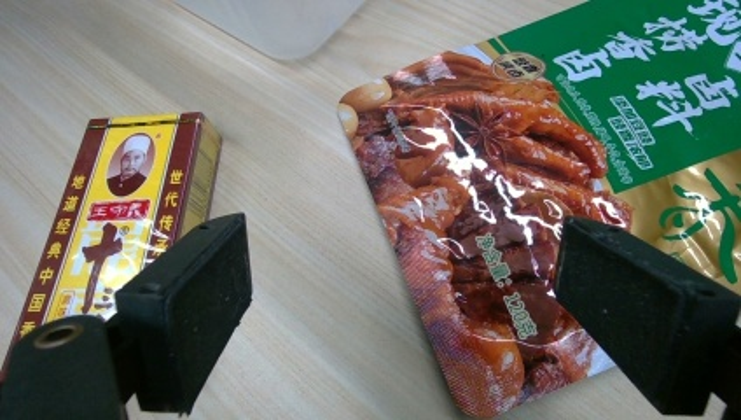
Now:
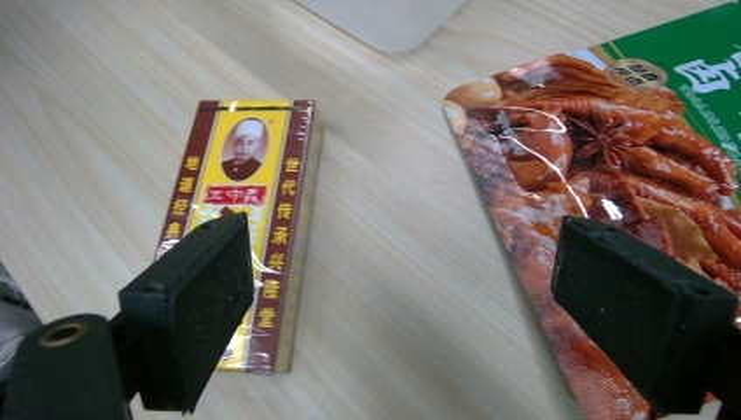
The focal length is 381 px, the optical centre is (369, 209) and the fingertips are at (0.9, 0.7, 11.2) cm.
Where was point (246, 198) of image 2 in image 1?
[129, 213]
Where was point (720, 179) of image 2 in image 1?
[592, 163]
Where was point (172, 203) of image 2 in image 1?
[55, 223]
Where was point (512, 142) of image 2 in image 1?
[400, 140]
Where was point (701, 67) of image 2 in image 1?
[577, 57]
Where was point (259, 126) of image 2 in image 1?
[146, 141]
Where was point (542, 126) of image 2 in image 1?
[428, 122]
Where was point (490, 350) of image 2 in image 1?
[375, 348]
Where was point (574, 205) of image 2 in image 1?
[455, 198]
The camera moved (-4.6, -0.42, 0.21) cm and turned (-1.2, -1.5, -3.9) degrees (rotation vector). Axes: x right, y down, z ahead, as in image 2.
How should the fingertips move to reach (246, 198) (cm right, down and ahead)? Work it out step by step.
Match in image 1: (129, 213)
Lens distortion: small
Without the rotation = (129, 213) rotated by (1.2, 1.5, 3.9) degrees = (143, 189)
Shift in x = 143 - 246 = -103 px
Pixels from centre = 143 - 369 = -226 px
Depth = (focal length × move right - pixels from centre × move ahead) / shift = (381 × (-4.6) - (-226) × 0.21) / (-103) = (-1752.6 - (-47.46)) / (-103) = -1705.14 / (-103) = 16.6 cm
Right of the camera = (x - centre x) × depth / focal length = (246 - 369) × 16.6 / 381 = -5.4 cm
Down from the camera = (y - centre y) × depth / focal length = (198 - 209) × 16.6 / 381 = -0.5 cm
Offset = (right, down, depth) - fingertips = (-5.4, -0.5, 16.6) - (0.9, 0.7, 11.2) = (-6.3, -1.2, 5.4) cm
Is that point where the fingertips would close? no
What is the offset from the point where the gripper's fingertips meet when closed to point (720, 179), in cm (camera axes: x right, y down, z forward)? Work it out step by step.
Match in image 1: (592, 163)
Lens distortion: small
Without the rotation = (592, 163) rotated by (1.2, 1.5, 3.9) degrees = (609, 170)
Shift in x = 609 - 720 = -111 px
Pixels from centre = 609 - 369 = 240 px
Depth = (focal length × move right - pixels from centre × move ahead) / shift = (381 × (-4.6) - 240 × 0.21) / (-111) = (-1752.6 - 50.4) / (-111) = -1803 / (-111) = 16.2 cm
Right of the camera ≈ 15.1 cm
Down from the camera ≈ -1.3 cm
Offset = (right, down, depth) - fingertips = (15.1, -1.3, 16.2) - (0.9, 0.7, 11.2) = (14.2, -2.0, 5.0) cm
Is that point where the fingertips would close? no
